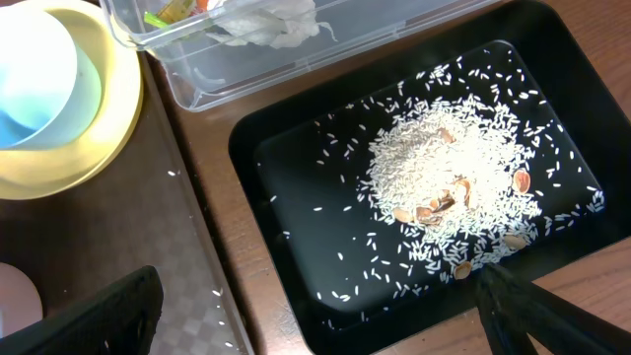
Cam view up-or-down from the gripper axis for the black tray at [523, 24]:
Up
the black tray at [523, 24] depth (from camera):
10.3 in
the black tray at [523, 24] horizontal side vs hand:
Right
